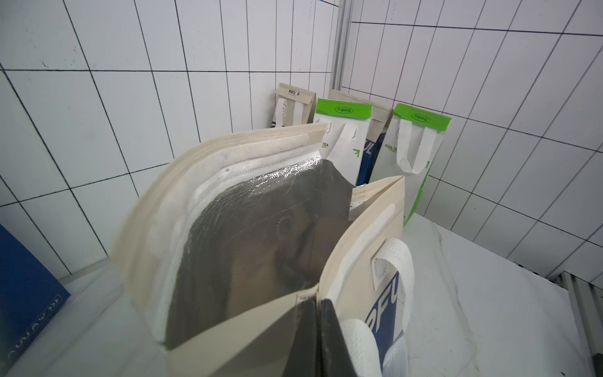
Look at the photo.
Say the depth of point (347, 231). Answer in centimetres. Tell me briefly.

Looks like 12.0 cm.

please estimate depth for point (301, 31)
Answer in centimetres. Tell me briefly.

56.8 cm.

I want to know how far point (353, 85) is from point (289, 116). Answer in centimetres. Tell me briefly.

Approximately 28.3 cm.

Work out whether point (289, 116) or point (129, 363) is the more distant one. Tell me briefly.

That's point (289, 116).

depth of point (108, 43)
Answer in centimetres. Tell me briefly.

Roughly 31.5 cm.

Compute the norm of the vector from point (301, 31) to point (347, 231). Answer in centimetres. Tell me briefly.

roughly 61.4 cm

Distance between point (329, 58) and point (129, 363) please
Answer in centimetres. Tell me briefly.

That's roughly 79.1 cm.

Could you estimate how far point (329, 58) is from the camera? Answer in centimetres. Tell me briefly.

That's 68.9 cm.

